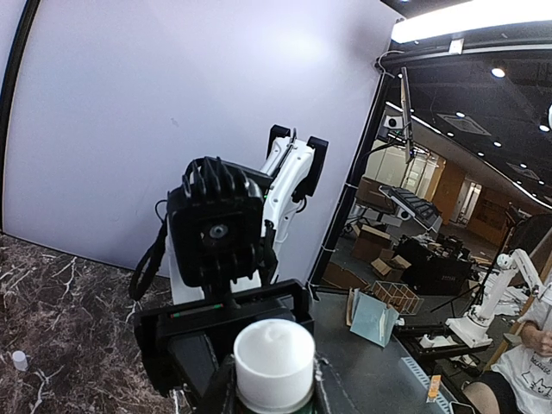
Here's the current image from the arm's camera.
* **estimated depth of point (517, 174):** 420.3 cm.
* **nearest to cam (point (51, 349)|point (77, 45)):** Point (51, 349).
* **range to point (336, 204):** 84.8 cm.
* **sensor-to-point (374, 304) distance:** 90.3 cm.
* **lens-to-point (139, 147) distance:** 68.7 cm.
